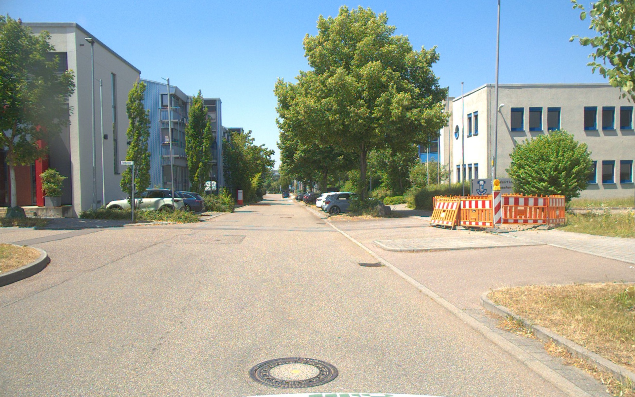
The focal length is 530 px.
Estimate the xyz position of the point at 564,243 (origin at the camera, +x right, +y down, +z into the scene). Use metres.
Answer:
(6.13, 1.17, 13.57)

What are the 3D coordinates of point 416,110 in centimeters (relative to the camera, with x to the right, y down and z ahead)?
(499, -430, 2855)

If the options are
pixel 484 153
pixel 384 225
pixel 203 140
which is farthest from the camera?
pixel 203 140

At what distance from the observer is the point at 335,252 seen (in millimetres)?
14238

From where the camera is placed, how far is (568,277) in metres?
9.21

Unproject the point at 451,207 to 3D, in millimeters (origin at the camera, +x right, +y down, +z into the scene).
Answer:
(4902, 433, 20359)

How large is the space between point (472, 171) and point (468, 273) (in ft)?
95.4

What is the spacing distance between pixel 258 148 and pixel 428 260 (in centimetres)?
6482

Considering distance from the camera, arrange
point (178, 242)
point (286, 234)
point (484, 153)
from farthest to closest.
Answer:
1. point (484, 153)
2. point (286, 234)
3. point (178, 242)

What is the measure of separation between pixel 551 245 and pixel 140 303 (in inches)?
406

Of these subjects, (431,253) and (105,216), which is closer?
(431,253)

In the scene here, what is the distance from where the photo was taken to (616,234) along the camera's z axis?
15499 millimetres

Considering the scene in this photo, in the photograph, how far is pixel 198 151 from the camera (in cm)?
4143

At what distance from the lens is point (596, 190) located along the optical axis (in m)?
35.7

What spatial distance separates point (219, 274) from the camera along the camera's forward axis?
10.3 metres

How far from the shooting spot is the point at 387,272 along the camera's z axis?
34.9 feet

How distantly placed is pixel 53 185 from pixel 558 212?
76.8 ft

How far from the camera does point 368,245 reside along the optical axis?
1564 centimetres

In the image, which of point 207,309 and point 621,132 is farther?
point 621,132

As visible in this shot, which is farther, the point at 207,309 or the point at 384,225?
the point at 384,225

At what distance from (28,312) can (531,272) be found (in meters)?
8.19

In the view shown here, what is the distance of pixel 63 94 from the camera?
23961mm

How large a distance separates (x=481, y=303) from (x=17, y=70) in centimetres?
2253
